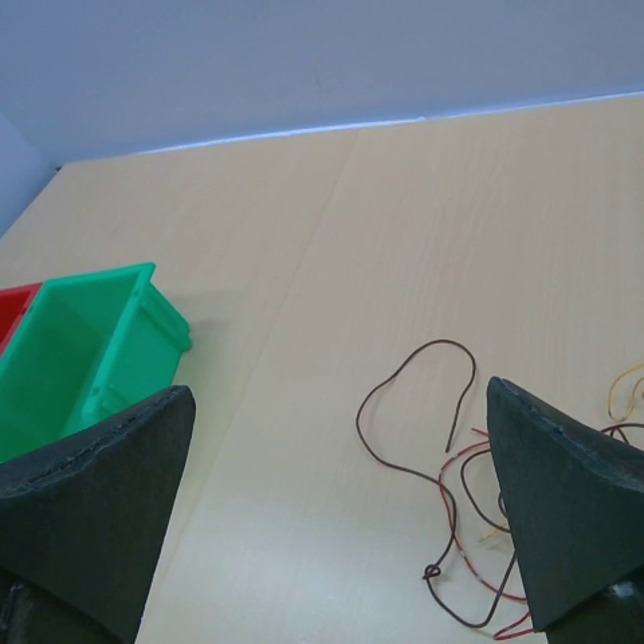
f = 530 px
Operator: What is the Euclidean distance from the gripper fingertips to the green bin located at (x=87, y=315)? [inches] A rough figure will do.
Robot: 17
